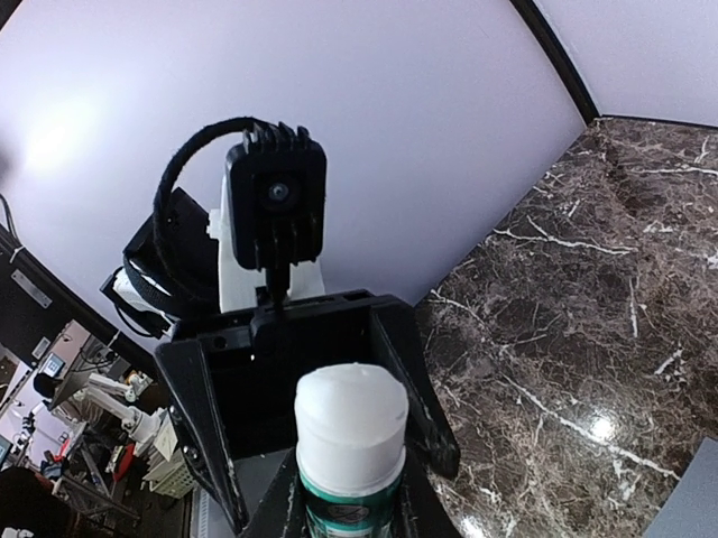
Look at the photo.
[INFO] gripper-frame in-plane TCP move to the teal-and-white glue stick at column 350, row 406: 0.0 cm right, 3.9 cm up.
